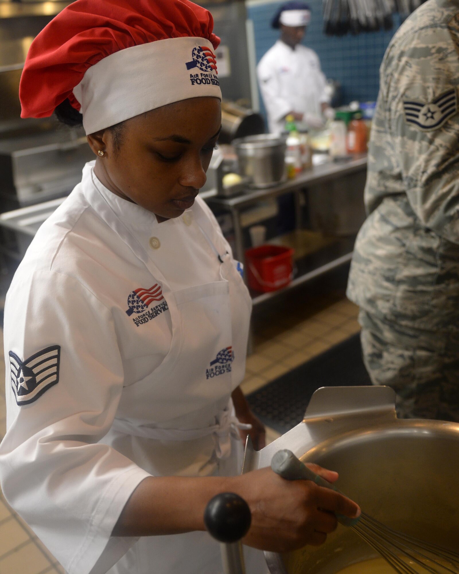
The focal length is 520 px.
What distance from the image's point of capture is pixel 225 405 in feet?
3.60

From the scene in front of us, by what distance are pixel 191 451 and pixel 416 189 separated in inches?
34.9

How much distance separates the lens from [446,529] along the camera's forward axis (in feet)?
3.23

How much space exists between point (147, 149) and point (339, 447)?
0.60 meters

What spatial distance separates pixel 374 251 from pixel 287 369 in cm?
152

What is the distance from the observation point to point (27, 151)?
357cm

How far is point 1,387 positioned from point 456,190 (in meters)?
2.73

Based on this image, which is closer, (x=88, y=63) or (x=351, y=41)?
(x=88, y=63)

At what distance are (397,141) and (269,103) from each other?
4425mm

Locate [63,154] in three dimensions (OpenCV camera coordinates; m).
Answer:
(-1.19, -0.95, 3.73)

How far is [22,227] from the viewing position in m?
2.71

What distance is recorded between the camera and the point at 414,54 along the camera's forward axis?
1.34m

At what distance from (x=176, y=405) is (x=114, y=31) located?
64 centimetres

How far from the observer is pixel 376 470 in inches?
38.1

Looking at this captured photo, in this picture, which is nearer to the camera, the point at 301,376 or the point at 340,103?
the point at 301,376

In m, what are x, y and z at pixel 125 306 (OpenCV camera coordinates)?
(-0.17, 0.03, 0.85)

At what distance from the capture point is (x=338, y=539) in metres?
0.96

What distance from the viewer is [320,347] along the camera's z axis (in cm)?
321

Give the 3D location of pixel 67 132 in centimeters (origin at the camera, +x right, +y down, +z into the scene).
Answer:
(-117, -112, 378)

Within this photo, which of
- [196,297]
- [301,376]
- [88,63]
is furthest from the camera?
[301,376]

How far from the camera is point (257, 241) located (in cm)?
363

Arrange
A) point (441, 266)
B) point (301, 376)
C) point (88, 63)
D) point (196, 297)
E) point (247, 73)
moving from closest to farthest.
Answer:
point (88, 63)
point (196, 297)
point (441, 266)
point (301, 376)
point (247, 73)

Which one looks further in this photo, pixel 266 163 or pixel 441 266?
pixel 266 163
